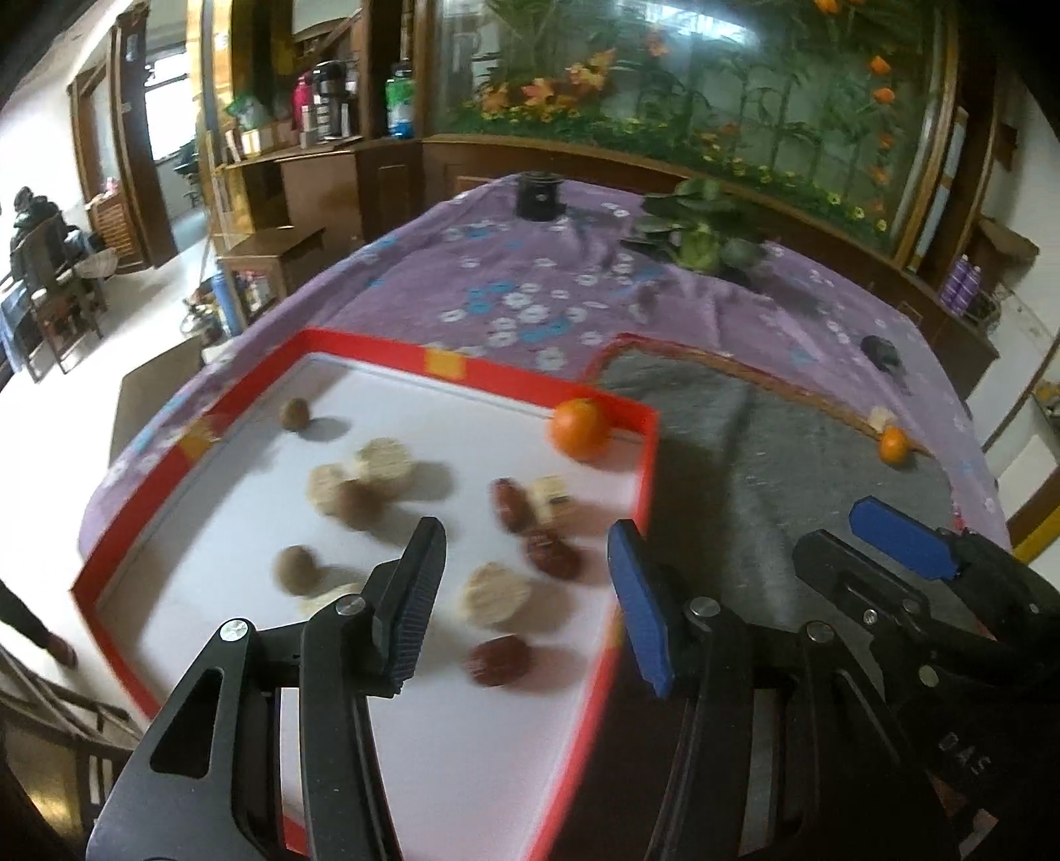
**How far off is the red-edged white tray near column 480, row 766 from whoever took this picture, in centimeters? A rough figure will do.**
Estimated at 12 centimeters.

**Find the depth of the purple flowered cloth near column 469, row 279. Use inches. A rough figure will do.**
About 15 inches.

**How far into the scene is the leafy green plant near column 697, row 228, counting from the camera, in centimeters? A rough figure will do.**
40 centimeters from the camera.

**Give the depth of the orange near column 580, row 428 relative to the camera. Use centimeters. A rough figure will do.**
Close to 21 centimeters.

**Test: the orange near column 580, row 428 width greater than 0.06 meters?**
No.

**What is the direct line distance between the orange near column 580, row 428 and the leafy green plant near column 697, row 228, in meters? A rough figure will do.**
roughly 0.34 meters

